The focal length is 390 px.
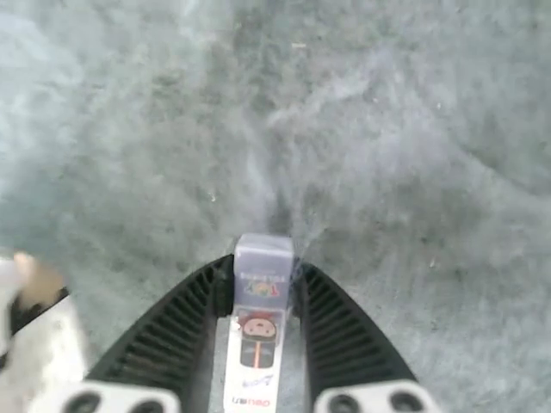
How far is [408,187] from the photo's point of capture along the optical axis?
14.8cm

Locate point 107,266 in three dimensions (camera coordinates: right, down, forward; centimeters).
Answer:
(-7.9, 2.6, 17.4)

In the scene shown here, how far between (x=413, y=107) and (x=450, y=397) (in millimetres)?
122

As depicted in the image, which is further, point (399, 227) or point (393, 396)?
point (399, 227)

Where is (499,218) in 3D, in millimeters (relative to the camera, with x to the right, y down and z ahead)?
(81, 4, 146)

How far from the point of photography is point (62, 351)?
0.183 metres

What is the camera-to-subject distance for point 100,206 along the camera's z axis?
166 mm

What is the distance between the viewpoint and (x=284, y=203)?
156mm

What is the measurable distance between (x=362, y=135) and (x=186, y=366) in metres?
0.099

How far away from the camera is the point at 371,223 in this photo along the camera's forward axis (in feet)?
0.503

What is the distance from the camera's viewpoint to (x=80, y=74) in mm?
152

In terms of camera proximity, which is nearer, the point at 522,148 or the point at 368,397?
the point at 368,397

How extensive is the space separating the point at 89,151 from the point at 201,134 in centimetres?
4.8

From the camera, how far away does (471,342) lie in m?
0.160

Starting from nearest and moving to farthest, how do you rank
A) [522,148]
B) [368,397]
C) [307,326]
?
1. [368,397]
2. [307,326]
3. [522,148]

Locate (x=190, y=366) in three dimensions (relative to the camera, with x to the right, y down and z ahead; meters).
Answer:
(-0.021, 0.035, 0.087)

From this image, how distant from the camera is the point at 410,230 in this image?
15.2 cm

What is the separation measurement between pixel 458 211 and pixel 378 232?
0.100 feet

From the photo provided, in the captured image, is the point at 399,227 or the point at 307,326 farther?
the point at 399,227

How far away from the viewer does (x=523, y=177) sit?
5.58 inches

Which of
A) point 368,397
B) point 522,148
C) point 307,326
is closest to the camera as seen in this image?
point 368,397

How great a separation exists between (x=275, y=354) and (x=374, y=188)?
0.071 m

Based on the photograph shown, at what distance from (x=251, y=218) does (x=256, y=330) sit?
0.049 metres
